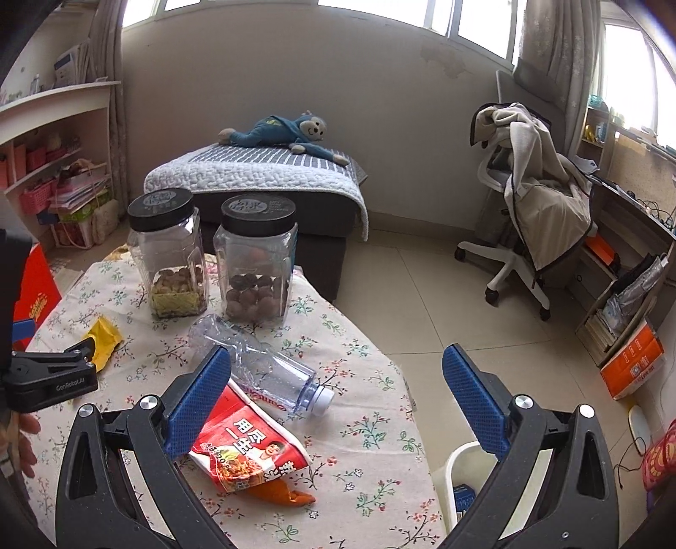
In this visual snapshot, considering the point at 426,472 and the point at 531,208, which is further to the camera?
the point at 531,208

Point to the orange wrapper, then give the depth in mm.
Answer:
[283, 492], 163 mm

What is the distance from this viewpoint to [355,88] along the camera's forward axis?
88.5cm

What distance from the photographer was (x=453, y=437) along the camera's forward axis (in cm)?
48.3

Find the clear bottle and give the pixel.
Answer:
[258, 365]

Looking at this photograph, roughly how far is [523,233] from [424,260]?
48.1 centimetres

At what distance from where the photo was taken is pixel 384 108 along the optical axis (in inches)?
37.14

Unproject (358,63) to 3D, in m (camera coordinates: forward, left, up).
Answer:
(0.815, -0.082, 0.880)

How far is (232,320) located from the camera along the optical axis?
0.34 m

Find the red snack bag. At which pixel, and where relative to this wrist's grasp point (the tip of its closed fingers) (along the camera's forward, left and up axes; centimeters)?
[249, 448], offset (4.9, 7.7, -11.0)

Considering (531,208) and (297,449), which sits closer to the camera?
(297,449)

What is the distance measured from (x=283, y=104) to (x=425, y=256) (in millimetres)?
913

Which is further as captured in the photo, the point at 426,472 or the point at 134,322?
the point at 134,322

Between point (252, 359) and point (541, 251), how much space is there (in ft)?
2.94

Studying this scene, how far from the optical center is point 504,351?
0.72 meters

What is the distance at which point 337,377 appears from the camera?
0.994 feet

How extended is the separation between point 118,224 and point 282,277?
1.24 meters

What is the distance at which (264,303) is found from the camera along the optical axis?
32.8cm

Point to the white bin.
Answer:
[459, 473]

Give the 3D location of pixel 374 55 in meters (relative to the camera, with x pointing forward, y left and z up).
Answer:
(0.791, -0.152, 0.925)

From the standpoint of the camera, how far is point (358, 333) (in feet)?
1.29
